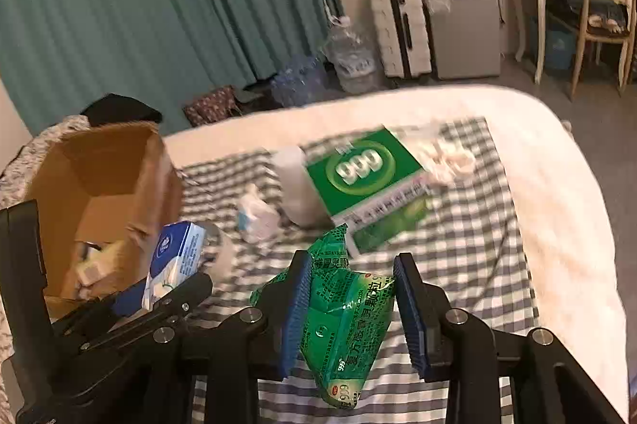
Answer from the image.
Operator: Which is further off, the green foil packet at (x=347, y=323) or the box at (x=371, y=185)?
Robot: The box
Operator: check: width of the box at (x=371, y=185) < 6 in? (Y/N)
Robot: Y
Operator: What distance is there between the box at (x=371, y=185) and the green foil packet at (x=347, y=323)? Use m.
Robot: 0.149 m
